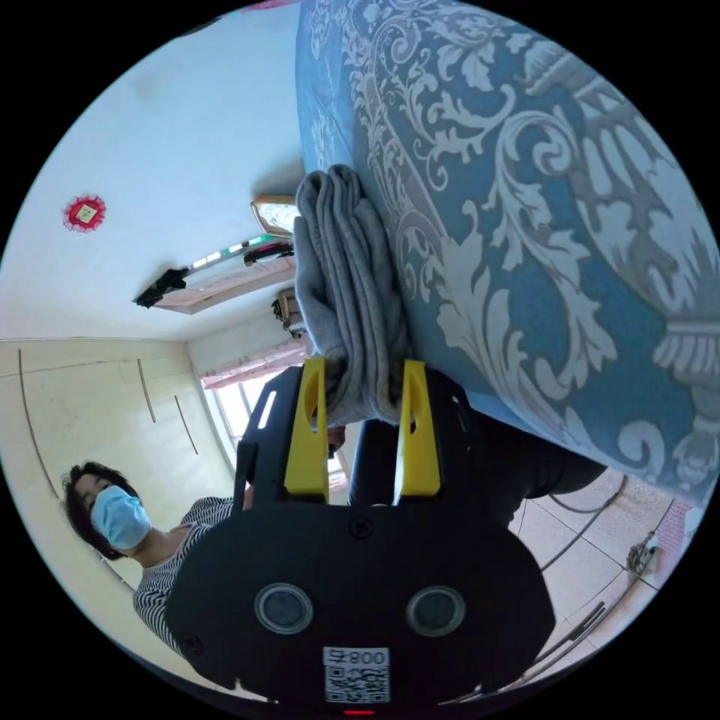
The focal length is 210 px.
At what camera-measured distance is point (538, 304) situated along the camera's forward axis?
6.7 centimetres

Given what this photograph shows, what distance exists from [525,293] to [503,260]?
0.020 meters

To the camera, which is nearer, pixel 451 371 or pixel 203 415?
pixel 451 371

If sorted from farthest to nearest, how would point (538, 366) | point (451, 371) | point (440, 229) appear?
point (451, 371) > point (440, 229) > point (538, 366)

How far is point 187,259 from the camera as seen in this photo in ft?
4.238

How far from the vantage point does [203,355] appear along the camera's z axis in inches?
144.03

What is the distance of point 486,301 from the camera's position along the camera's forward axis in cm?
9.8

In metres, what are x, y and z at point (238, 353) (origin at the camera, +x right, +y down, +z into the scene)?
(-2.482, -0.250, 3.752)

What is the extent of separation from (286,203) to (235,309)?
2.631m

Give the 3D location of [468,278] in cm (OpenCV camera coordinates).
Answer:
(6.2, -5.1, 10.9)

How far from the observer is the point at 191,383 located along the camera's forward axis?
358.9 centimetres

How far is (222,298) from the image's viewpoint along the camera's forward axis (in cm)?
251.4

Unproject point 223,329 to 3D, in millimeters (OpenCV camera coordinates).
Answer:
(-2802, -732, 3638)

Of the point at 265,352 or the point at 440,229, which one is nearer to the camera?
the point at 440,229

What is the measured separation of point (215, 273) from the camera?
169.7 centimetres

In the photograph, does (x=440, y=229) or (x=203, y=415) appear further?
(x=203, y=415)

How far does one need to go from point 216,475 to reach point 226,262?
425.0cm

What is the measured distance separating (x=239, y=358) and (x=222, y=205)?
3360 millimetres

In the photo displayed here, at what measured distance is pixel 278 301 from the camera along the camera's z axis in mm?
3045

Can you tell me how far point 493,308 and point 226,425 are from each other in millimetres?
5251

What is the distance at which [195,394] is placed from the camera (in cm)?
362.5

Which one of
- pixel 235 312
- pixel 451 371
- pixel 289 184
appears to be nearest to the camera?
pixel 451 371

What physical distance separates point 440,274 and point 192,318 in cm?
383.1
